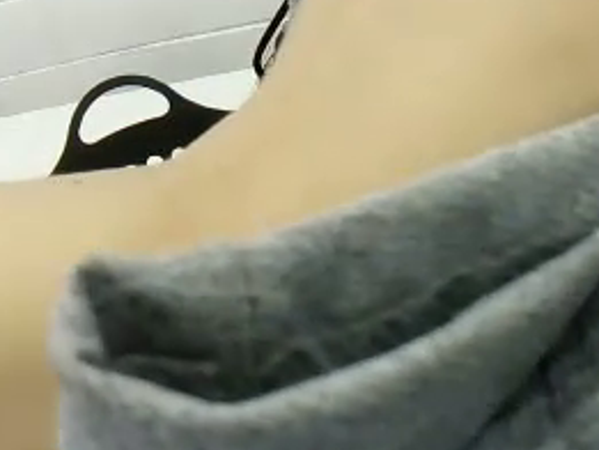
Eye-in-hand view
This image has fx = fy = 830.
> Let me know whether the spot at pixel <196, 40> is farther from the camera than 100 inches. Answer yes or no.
No.
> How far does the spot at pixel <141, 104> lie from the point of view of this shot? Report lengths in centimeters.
Approximately 137.2 centimeters.
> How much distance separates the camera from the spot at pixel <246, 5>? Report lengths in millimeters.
Approximately 1763 millimeters.
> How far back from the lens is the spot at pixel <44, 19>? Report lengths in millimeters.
Approximately 1876 millimeters.
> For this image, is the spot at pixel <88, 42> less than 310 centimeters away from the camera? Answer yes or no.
Yes.
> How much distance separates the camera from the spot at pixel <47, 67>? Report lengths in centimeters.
Approximately 194.3 centimeters.
